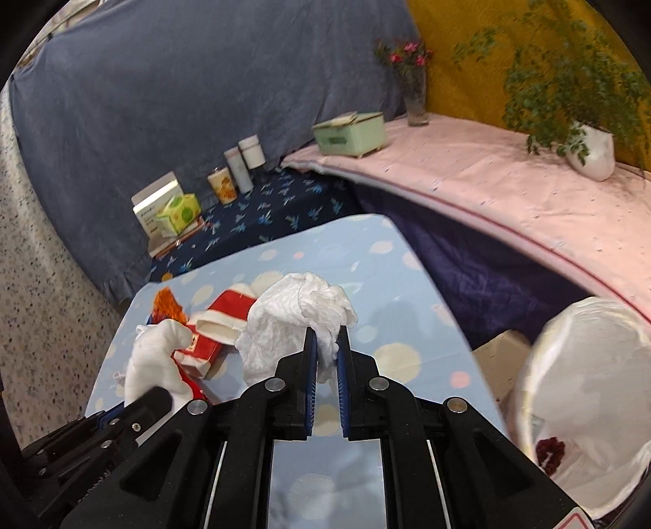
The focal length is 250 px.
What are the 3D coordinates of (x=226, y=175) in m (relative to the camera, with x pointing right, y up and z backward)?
(-0.384, 0.378, -0.859)

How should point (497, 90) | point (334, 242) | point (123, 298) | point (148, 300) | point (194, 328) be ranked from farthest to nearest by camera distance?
point (123, 298) → point (497, 90) → point (148, 300) → point (334, 242) → point (194, 328)

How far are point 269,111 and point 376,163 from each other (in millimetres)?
588

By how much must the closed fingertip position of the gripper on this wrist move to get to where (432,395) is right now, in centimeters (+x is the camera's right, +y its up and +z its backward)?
(9.8, -7.8, -7.4)

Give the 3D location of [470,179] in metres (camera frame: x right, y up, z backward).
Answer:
(0.286, 0.189, -0.419)

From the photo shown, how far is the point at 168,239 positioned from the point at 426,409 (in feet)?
2.955

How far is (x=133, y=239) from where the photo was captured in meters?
0.771

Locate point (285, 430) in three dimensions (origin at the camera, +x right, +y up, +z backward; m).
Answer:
(-0.013, -0.048, -0.066)

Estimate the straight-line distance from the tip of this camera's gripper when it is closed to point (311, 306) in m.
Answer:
0.024

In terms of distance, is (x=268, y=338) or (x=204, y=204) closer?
(x=268, y=338)

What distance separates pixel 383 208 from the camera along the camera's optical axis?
795 mm

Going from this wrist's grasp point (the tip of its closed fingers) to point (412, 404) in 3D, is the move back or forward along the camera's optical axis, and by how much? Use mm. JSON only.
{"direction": "back", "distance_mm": 63}

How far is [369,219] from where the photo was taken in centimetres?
47.8

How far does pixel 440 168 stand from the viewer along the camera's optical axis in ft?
1.633

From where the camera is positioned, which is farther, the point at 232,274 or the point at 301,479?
the point at 232,274

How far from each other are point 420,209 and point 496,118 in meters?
0.617

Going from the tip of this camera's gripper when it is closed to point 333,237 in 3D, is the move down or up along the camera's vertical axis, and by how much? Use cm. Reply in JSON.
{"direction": "up", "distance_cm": 10.2}

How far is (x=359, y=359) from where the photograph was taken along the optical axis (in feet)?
0.311

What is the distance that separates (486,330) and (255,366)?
74.5 centimetres

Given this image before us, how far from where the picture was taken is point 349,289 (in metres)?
0.344

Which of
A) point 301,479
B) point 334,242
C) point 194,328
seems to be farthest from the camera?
point 334,242

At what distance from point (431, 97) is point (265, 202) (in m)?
0.902

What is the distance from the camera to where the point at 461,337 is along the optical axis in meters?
0.243

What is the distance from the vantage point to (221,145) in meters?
0.838

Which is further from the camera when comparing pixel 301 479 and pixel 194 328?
pixel 194 328

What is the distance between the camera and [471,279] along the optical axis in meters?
0.640

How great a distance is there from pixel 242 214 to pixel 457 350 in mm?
727
